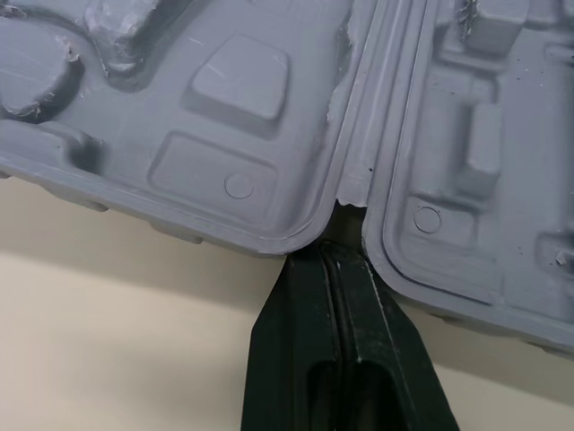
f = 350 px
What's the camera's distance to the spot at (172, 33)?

10.1 centimeters

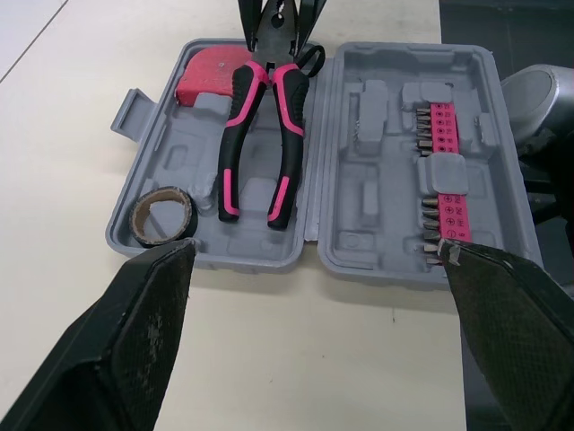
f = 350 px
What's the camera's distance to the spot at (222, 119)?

26.0 centimeters

